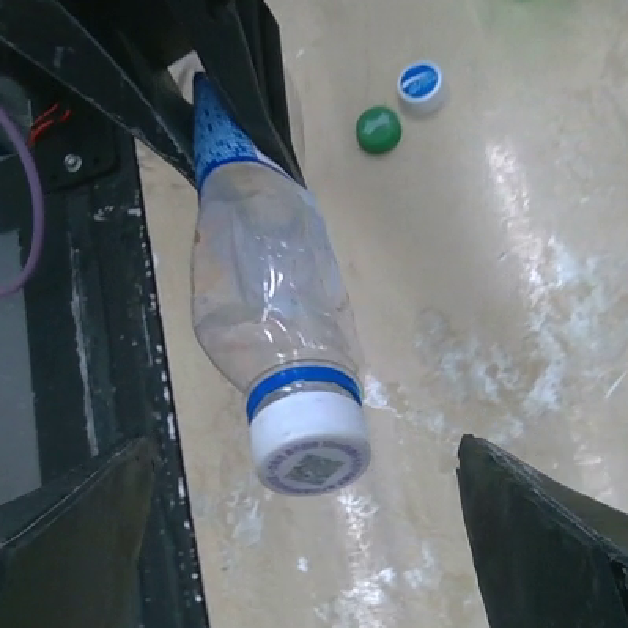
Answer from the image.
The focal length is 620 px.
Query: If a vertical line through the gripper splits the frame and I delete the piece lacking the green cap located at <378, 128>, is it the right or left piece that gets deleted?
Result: Left
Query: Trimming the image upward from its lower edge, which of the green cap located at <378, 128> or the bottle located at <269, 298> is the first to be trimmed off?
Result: The bottle
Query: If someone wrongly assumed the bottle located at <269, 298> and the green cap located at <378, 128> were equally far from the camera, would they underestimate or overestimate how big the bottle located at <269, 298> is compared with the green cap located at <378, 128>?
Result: Overestimate
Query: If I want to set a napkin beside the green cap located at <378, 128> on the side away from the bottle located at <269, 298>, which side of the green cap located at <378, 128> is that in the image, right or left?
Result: Right
